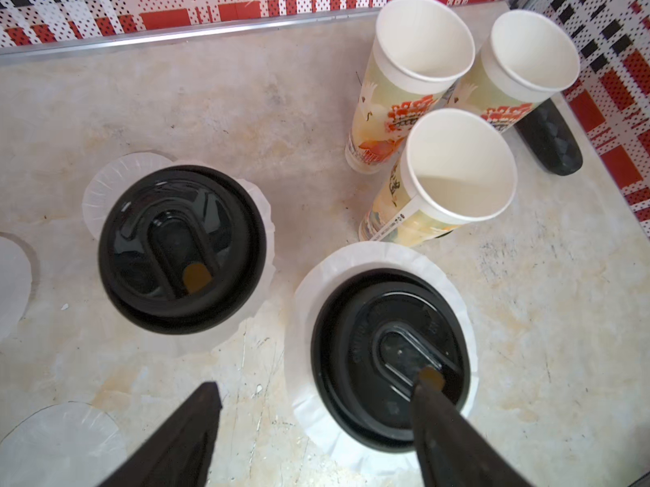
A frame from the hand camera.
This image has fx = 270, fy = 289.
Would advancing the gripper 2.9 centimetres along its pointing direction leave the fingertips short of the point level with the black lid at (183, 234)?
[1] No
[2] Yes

2

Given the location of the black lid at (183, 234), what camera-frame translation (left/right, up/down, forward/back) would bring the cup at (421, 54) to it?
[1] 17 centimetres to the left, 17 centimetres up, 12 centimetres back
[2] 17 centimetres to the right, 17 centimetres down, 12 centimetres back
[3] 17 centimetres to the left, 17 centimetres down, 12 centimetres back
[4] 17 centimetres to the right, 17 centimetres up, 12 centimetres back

3

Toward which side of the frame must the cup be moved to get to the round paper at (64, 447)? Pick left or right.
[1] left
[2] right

1

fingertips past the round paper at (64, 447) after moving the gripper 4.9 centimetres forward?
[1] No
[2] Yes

1

